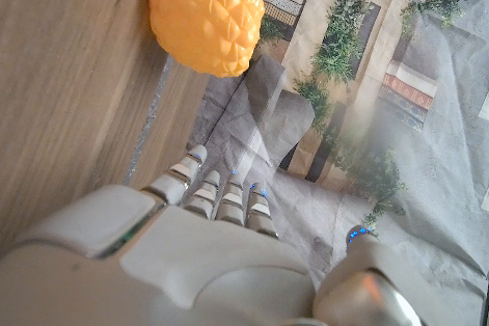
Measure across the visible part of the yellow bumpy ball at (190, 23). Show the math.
Real size ≈ 9.0 cm
Edges: (150, 23), (260, 23)
Apparent size = 260 - 150 = 110 px
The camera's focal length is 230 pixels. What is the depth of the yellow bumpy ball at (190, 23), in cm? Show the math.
Distance = focal length × real size / apparent size = 230 × 9.0 / 110 = 18.8 cm
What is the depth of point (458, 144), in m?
0.596
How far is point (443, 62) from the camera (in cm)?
60.3
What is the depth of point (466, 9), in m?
0.615
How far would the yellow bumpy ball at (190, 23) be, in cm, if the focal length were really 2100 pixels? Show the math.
Distance = focal length × real size / apparent size = 2100 × 9.0 / 110 = 171.8 cm
